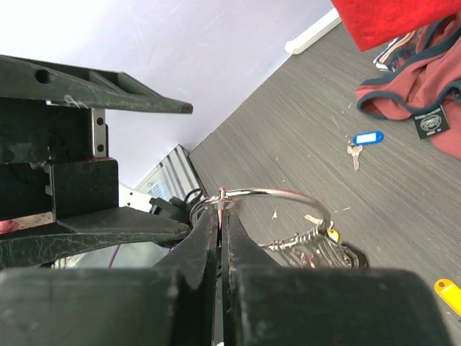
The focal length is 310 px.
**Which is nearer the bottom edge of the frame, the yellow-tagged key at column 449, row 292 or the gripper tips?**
The yellow-tagged key at column 449, row 292 is closer to the bottom edge than the gripper tips.

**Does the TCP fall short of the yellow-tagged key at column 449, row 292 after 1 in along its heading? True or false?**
true

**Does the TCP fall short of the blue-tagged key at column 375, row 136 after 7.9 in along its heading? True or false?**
true

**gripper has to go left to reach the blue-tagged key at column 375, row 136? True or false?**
false

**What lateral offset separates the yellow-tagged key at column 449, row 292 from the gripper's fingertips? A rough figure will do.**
That's 26 cm to the right.

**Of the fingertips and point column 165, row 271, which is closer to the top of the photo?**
The fingertips are closer to the top edge than point column 165, row 271.

